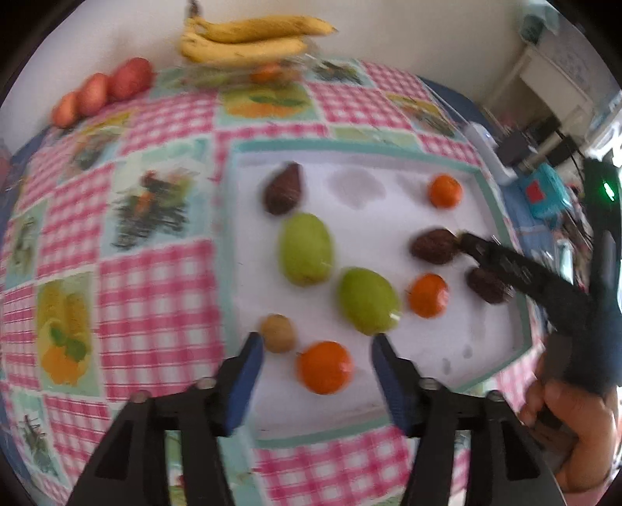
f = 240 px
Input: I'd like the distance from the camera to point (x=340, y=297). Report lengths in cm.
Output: 16.1 cm.
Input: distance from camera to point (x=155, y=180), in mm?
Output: 179 mm.
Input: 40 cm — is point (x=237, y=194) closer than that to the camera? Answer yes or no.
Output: Yes.
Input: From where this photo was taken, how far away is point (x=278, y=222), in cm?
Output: 18.5 cm.
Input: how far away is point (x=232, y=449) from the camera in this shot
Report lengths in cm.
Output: 13.2 cm.
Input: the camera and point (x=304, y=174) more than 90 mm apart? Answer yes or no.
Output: Yes.
